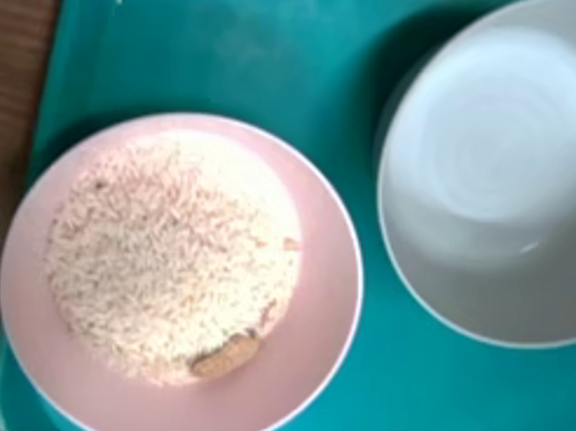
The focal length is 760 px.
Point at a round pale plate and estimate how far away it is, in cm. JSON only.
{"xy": [211, 415], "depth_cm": 27.8}
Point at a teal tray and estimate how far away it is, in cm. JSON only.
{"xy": [211, 26], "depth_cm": 27.7}
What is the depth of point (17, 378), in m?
0.301
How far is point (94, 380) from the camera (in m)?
0.280
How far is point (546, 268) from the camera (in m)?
0.291
